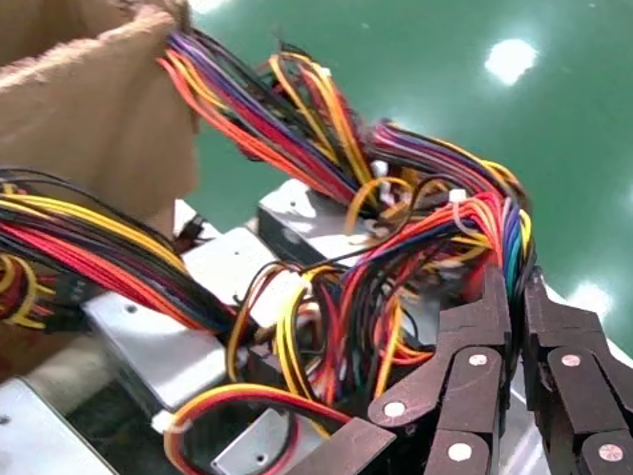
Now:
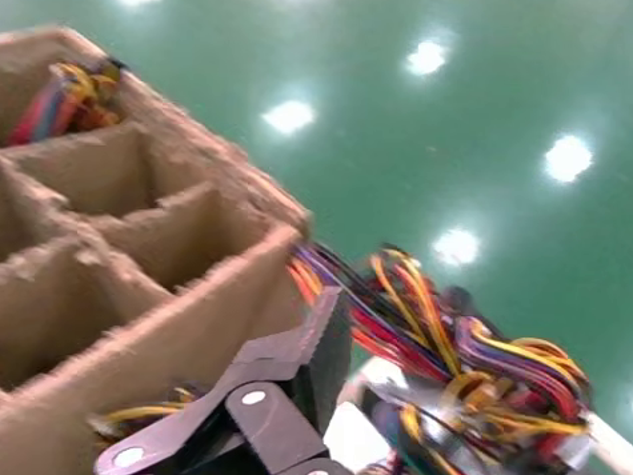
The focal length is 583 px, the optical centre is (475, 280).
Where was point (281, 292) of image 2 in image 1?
[156, 94]
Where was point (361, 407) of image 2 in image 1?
[259, 234]
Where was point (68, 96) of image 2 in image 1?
out of view
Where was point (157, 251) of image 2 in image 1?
out of view
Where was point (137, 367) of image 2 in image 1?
out of view
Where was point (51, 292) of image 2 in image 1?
out of view
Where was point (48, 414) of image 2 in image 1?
out of view
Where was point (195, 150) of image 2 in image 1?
out of view
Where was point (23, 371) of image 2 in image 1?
out of view
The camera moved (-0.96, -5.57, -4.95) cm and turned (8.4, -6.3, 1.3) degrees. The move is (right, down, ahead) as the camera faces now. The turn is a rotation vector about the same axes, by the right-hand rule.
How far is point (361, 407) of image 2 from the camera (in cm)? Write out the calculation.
Same point in image 1: (259, 234)
Lens distortion: small
With the camera's turn undone = (259, 234) rotated by (-8.4, 6.3, -1.3) degrees = (329, 324)
Shift in y = 324 - 407 = -83 px
Pixels from centre = 324 - 280 = 44 px
Depth = (focal length × move down - pixels from centre × move ahead) / shift = (583 × (-5.57) - 44 × (-4.95)) / (-83) = (-3247.31 - (-217.8)) / (-83) = -3029.51 / (-83) = 36.5 cm
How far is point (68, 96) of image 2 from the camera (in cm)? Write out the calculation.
Same point in image 1: out of view, so can't triangulate
Depth ≈ 40.1 cm
